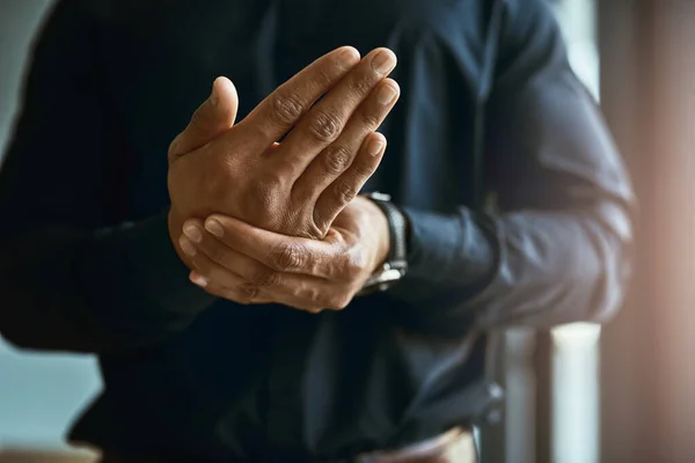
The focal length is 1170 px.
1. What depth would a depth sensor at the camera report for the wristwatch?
That's 80.5 centimetres.
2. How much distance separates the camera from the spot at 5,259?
93.2 centimetres from the camera.
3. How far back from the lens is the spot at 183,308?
Roughly 82.2 centimetres.
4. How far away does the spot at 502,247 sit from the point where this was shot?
Around 89.1 centimetres.
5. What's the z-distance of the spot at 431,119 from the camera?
90.3 centimetres, roughly.
